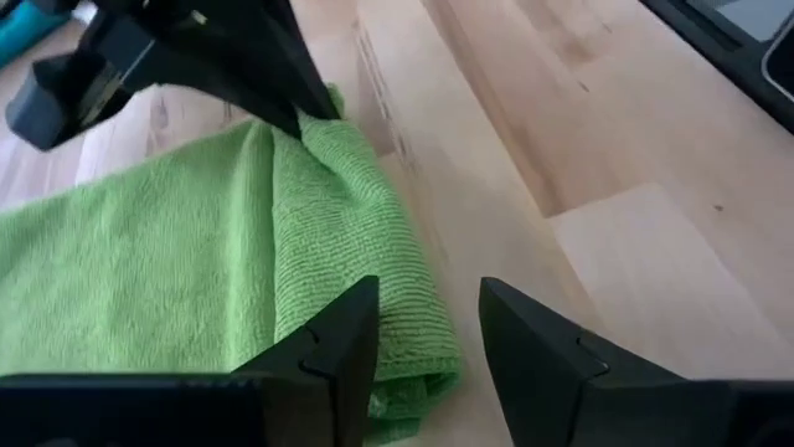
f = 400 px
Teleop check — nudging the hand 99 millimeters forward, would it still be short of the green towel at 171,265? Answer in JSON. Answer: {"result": false}
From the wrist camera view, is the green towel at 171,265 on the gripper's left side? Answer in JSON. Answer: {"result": true}
